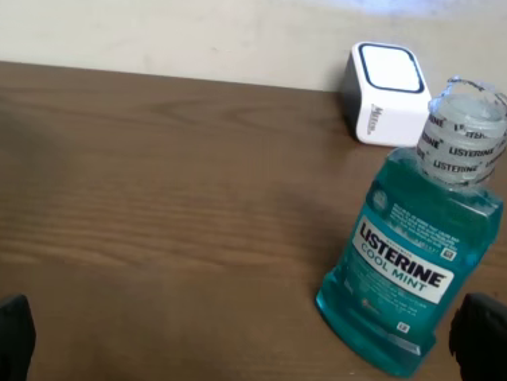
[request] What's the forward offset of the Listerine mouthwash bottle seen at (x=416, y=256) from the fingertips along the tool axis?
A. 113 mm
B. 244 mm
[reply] A.
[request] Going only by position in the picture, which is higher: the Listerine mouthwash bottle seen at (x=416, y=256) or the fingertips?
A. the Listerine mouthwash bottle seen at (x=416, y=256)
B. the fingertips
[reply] A.
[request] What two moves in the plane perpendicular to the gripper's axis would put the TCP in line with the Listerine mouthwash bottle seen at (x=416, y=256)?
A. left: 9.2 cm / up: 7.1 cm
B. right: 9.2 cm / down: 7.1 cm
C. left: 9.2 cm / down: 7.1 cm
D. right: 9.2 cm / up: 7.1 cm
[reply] B.
